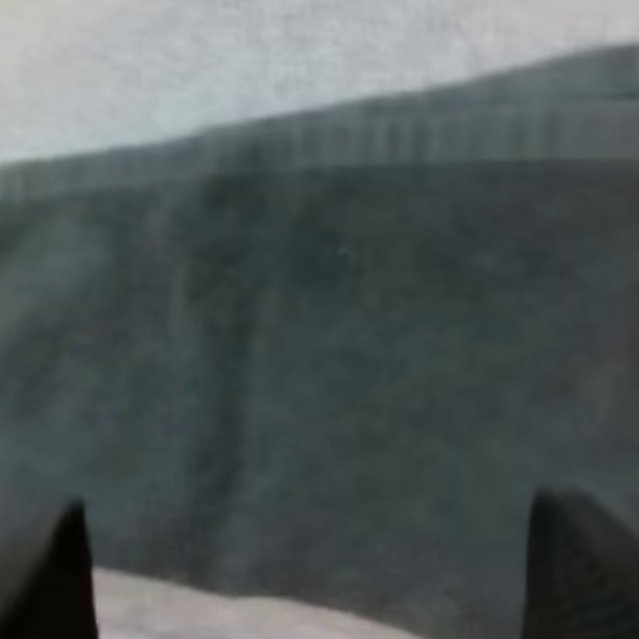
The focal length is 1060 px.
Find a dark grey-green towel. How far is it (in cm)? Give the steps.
Position in the image: (308, 347)
Edge pixels: (289, 596), (361, 102)
Apparent size = √((361 - 289)² + (596 - 102)²) = 499 px
Real size ≈ 15.1 cm
Distance = focal length × real size / apparent size = 1060 × 15.1 / 499 = 32.1 cm
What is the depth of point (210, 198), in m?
0.35
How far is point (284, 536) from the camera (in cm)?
32.6
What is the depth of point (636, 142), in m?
0.27
